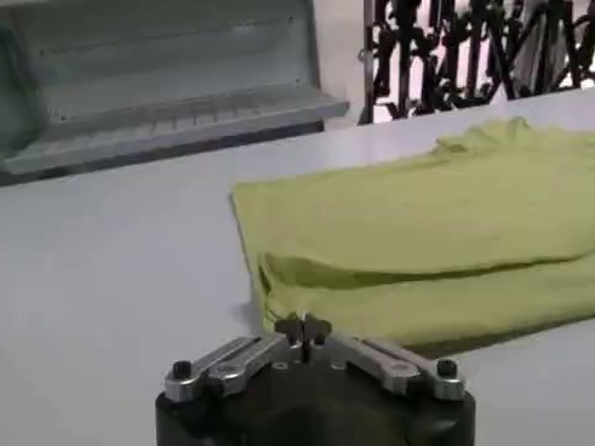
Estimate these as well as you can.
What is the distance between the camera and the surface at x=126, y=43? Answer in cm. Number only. 123.4
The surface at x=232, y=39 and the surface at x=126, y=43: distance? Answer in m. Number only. 0.333
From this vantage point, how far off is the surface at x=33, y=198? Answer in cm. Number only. 53.1
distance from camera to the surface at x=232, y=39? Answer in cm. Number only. 130.9
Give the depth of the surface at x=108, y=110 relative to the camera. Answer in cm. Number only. 130.4
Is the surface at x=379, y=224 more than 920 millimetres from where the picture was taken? no
